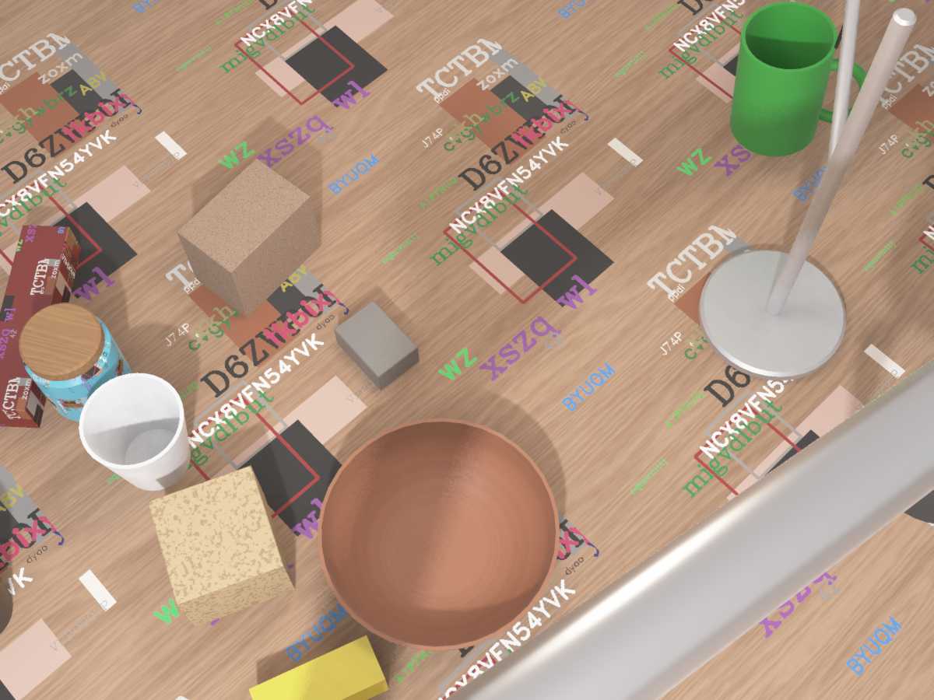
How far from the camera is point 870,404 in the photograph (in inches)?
22.54

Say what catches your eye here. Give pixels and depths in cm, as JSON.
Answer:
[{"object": "mug", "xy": [781, 96], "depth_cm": 100.4}, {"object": "bowl", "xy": [438, 534], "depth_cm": 100.5}]

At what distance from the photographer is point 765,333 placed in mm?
1075

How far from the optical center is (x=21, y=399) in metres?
1.027

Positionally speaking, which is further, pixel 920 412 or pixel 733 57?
pixel 733 57

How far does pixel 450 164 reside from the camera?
3.862 feet

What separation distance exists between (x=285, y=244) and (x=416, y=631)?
1.178ft

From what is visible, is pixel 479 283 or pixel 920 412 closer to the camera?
pixel 920 412

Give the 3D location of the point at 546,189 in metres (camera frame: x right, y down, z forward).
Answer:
(0.076, -0.154, 1.163)

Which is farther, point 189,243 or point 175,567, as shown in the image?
point 189,243

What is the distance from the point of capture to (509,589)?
97.3cm

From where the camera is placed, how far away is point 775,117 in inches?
40.51

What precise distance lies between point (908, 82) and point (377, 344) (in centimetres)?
60.3

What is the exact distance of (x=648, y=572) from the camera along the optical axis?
507 millimetres

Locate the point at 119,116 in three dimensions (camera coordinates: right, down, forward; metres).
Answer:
(-0.345, -0.232, 1.207)

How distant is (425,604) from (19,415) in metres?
0.381

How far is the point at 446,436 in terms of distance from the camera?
1.008 metres

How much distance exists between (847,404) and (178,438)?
0.568m
